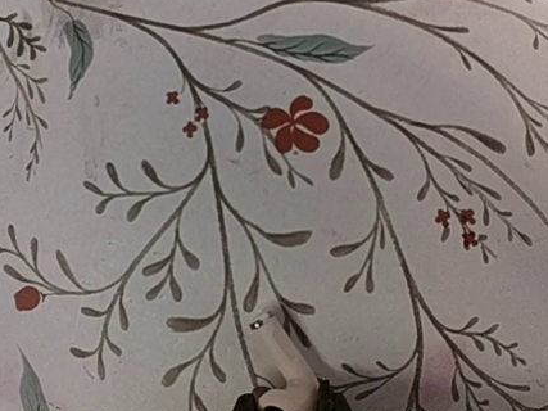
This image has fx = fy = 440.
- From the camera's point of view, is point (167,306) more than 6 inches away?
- No
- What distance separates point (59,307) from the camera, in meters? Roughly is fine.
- The camera is 0.11 meters from point (59,307).
